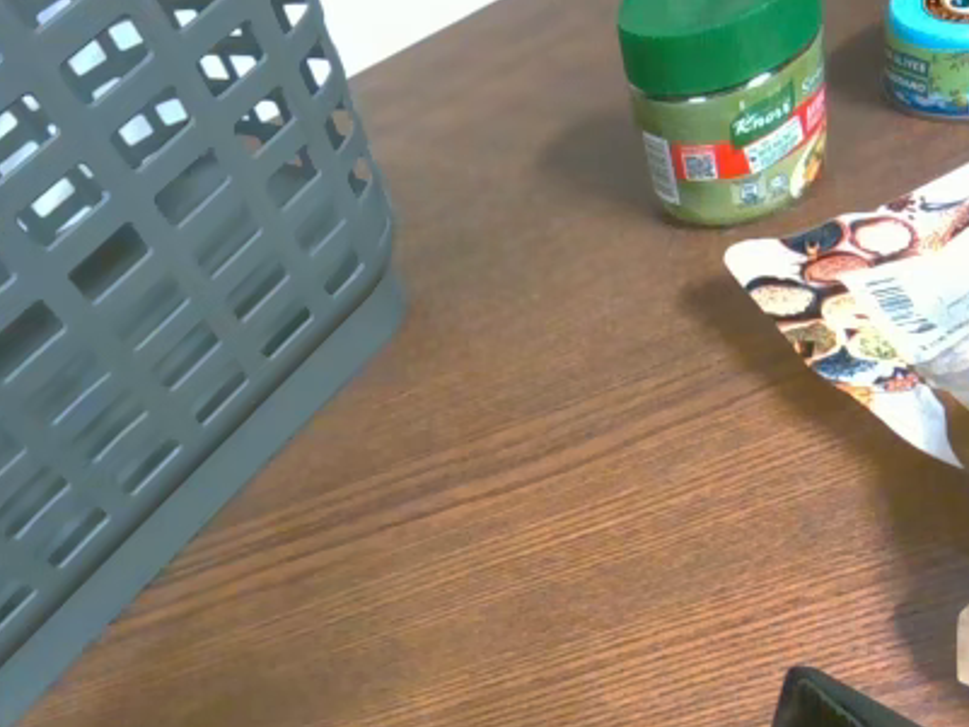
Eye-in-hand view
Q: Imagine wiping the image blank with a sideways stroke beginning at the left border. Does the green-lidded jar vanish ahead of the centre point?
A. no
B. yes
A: A
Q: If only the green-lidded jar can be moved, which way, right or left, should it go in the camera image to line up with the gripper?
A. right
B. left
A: B
